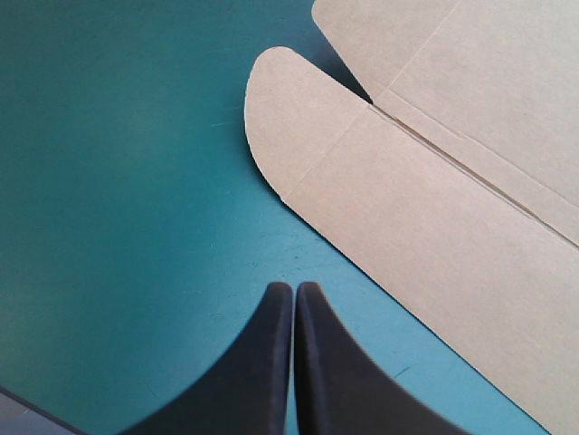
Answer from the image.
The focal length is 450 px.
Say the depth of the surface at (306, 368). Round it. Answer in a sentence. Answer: The surface at (306, 368) lies at roughly 8 cm from the camera.
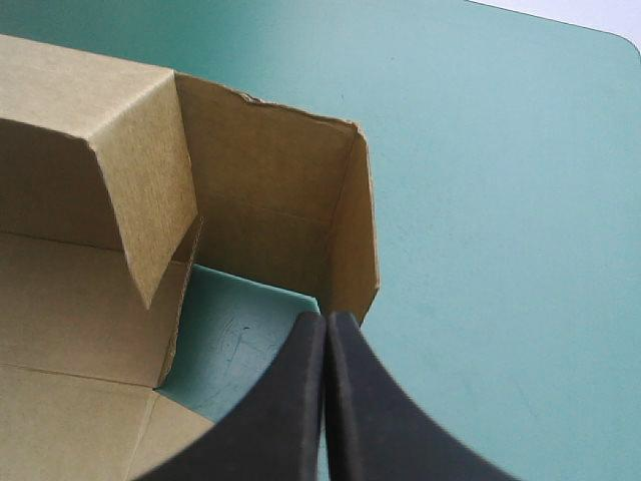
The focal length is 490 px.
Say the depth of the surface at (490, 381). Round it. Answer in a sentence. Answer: The surface at (490, 381) lies at roughly 39 cm from the camera.
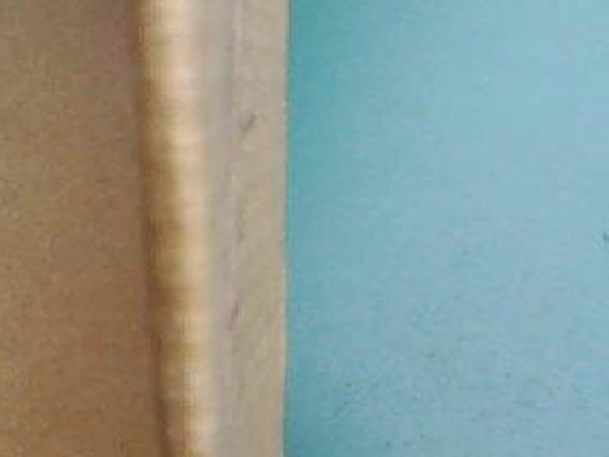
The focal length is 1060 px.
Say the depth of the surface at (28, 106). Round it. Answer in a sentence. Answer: The surface at (28, 106) lies at roughly 16 cm from the camera.
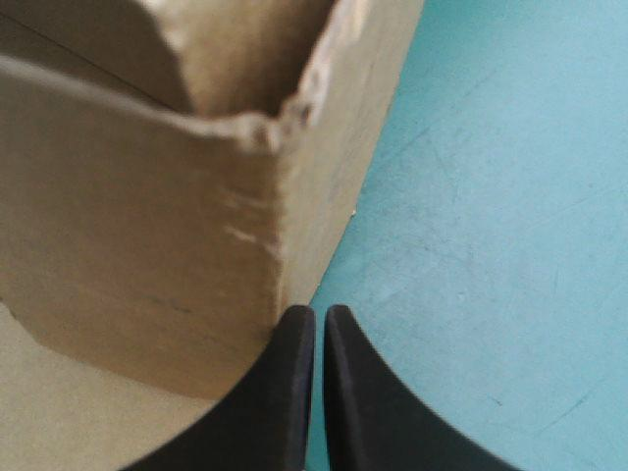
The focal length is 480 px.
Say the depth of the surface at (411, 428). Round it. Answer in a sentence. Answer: The surface at (411, 428) lies at roughly 7 cm from the camera.
